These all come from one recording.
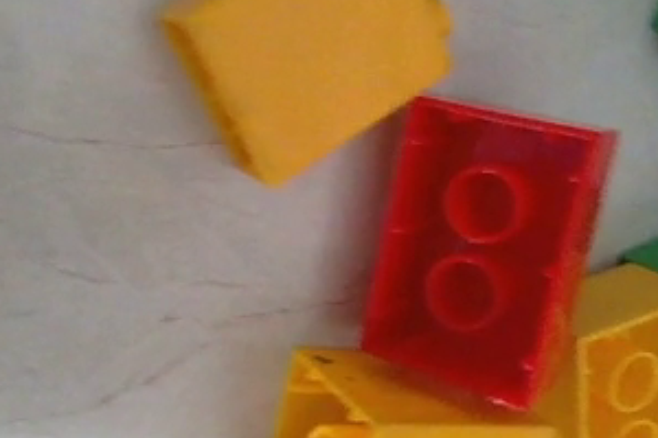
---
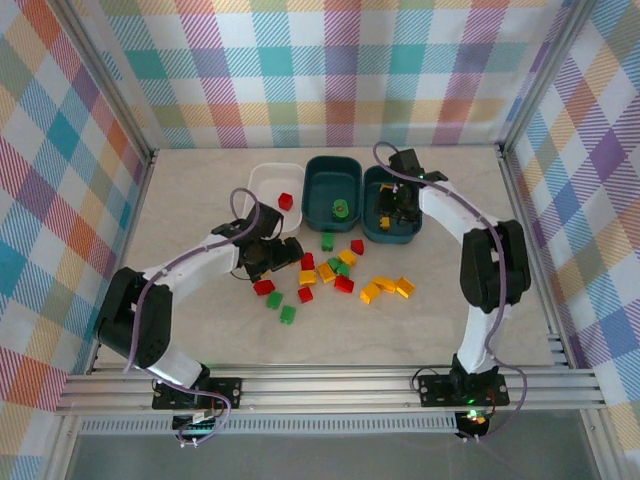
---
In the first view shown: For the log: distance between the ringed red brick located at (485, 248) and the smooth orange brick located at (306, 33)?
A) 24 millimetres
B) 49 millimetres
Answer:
B) 49 millimetres
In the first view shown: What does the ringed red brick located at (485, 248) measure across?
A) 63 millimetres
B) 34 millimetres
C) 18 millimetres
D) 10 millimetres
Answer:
B) 34 millimetres
